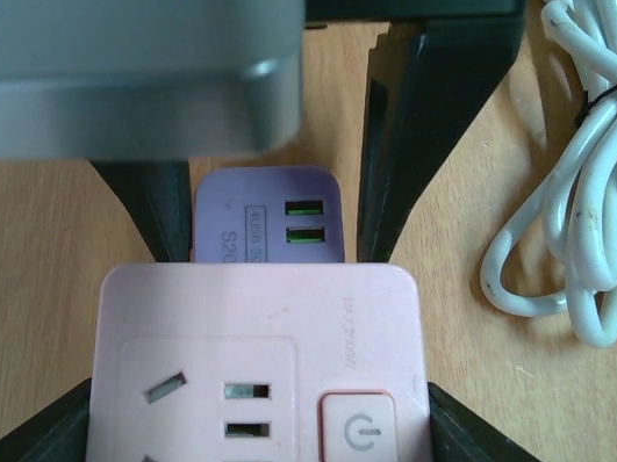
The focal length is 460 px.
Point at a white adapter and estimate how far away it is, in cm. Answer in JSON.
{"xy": [260, 391], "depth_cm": 7.9}
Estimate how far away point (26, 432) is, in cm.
7.0
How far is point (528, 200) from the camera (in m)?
0.172
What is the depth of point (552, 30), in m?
0.169
